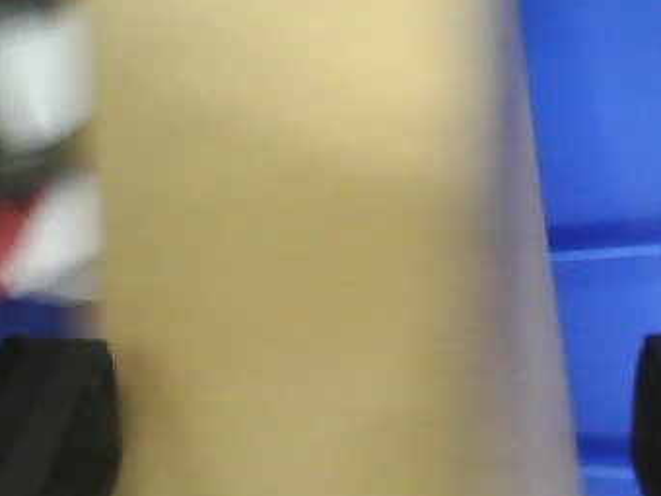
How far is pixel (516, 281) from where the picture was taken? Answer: roughly 0.199 m
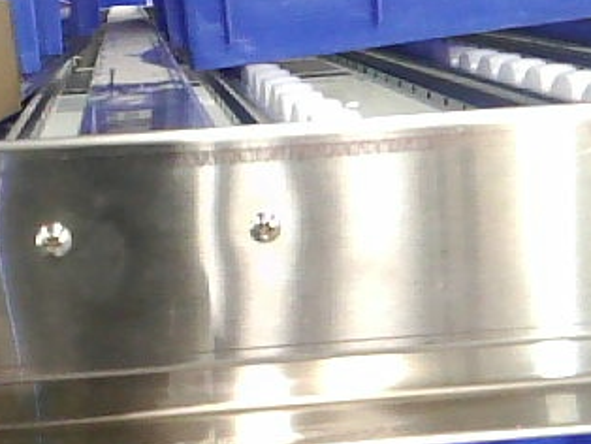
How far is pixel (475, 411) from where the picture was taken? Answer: roughly 0.266 m
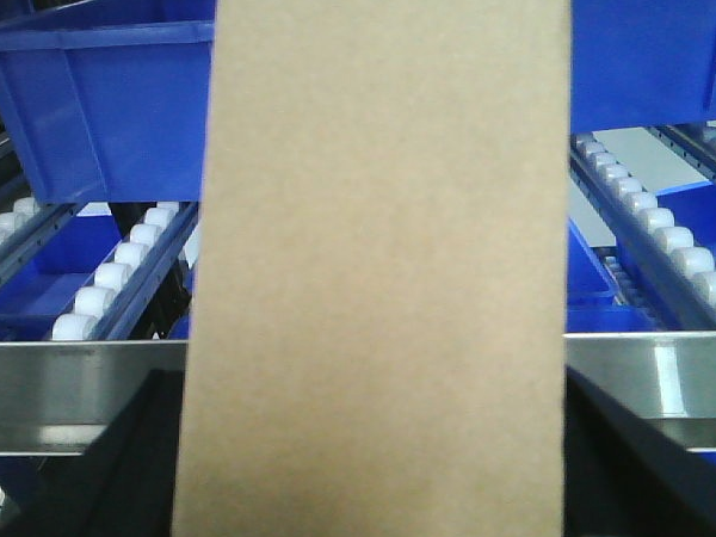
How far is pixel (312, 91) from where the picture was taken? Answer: roughly 0.078 m
